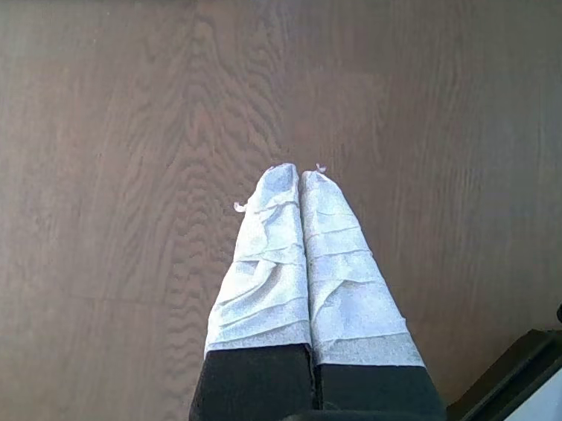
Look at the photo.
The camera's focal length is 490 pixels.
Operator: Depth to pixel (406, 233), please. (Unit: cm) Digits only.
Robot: 64.2
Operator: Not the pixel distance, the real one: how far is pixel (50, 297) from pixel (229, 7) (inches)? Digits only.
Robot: 18.4
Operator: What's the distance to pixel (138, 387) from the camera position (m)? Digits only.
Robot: 0.616
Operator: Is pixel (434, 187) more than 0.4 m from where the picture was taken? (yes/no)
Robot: Yes.
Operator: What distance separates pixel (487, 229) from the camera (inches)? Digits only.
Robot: 25.4
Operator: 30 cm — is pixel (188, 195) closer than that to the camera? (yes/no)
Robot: No.
